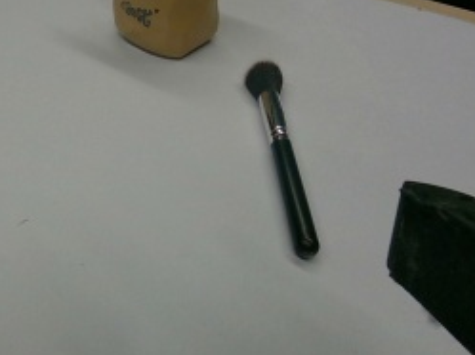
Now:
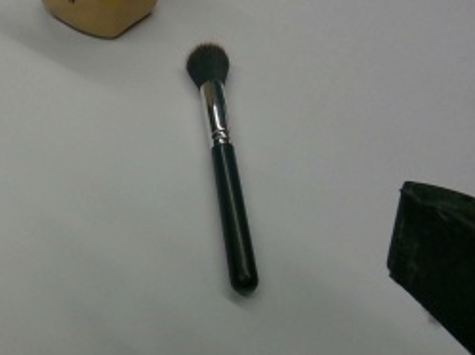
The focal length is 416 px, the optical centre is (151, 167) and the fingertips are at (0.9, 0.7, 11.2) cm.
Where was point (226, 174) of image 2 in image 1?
[285, 165]
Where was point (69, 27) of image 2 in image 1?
[140, 49]
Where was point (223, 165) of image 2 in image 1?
[283, 158]
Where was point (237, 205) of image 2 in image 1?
[296, 188]
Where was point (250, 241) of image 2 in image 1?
[310, 215]
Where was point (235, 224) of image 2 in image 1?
[295, 202]
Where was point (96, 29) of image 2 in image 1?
[165, 50]
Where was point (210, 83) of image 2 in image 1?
[267, 92]
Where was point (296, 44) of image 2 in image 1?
[342, 67]
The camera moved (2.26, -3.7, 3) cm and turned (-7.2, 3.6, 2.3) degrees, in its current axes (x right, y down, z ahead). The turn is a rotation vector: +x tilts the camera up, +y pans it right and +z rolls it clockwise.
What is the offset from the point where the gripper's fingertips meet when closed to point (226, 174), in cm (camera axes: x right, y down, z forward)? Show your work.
Same point in image 1: (285, 165)
Lens distortion: small
Without the rotation = (285, 165) rotated by (7.2, -3.6, -2.3) degrees = (257, 108)
Disparity in y = 108 - 174 = -66 px
Pixels from centre = 108 - 167 = -59 px
Depth = (focal length * move down - pixels from centre * move ahead) / disparity = (416 * (-3.7) - (-59) * 3) / (-66) = (-1539.2 - (-177)) / (-66) = -1362.2 / (-66) = 20.6 cm
Right of the camera = (x - centre x) * depth / focal length = (226 - 151) * 20.6 / 416 = 3.7 cm
Down from the camera = (y - centre y) * depth / focal length = (174 - 167) * 20.6 / 416 = 0.3 cm
Offset = (right, down, depth) - fingertips = (3.7, 0.3, 20.6) - (0.9, 0.7, 11.2) = (2.8, -0.4, 9.4) cm
Between the fingers? no
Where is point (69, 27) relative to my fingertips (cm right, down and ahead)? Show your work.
Same point in image 1: (140, 49)
Lens distortion: small
Without the rotation = (140, 49) rotated by (7.2, -3.6, -2.3) degrees = (107, -9)
Disparity in x = 107 - 69 = 38 px
Pixels from centre = 107 - 151 = -44 px
Depth = (focal length * move right - pixels from centre * move ahead) / disparity = (416 * 2.26 - (-44) * 3) / 38 = (940.16 - (-132)) / 38 = 1072.16 / 38 = 28.2 cm
Right of the camera = (x - centre x) * depth / focal length = (69 - 151) * 28.2 / 416 = -5.6 cm
Down from the camera = (y - centre y) * depth / focal length = (27 - 167) * 28.2 / 416 = -9.5 cm
Offset = (right, down, depth) - fingertips = (-5.6, -9.5, 28.2) - (0.9, 0.7, 11.2) = (-6.5, -10.2, 17.0) cm
Between the fingers? no
